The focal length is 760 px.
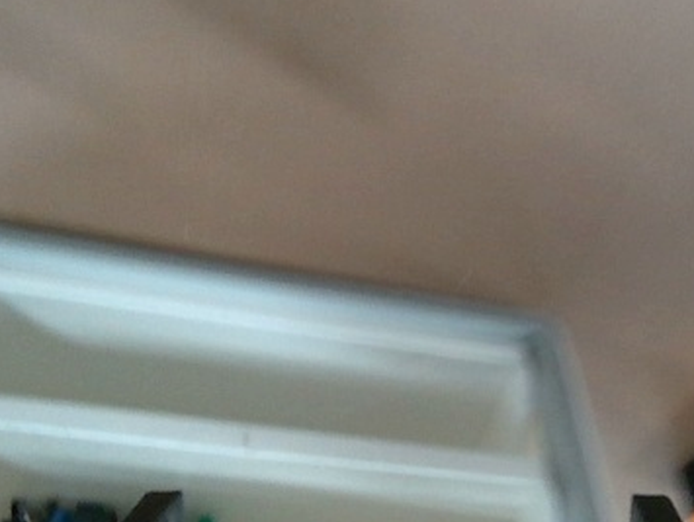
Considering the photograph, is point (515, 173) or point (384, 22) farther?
point (515, 173)

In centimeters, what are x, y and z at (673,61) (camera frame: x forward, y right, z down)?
(27.4, 12.5, -7.7)

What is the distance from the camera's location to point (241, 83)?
0.975 feet

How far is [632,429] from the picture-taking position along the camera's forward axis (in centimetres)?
40.9

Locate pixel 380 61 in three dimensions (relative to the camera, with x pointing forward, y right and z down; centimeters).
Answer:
(28.6, 1.3, -7.5)

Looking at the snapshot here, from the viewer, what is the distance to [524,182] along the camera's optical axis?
31.4 centimetres

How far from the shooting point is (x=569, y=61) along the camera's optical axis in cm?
27.9

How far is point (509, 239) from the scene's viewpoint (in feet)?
1.09

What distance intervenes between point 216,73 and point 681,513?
1.202 feet

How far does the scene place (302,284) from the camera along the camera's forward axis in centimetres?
34.9

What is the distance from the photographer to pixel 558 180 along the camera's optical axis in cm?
31.2

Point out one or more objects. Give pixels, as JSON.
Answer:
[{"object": "stacked drawers", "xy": [235, 419]}]

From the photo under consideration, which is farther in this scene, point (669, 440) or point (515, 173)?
point (669, 440)

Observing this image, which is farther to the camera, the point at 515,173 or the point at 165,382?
the point at 165,382

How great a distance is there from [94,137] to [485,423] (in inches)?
8.82

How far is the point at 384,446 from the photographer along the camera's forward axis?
294 millimetres

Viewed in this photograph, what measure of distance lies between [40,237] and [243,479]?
0.14 meters

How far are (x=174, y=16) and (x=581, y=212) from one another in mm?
181
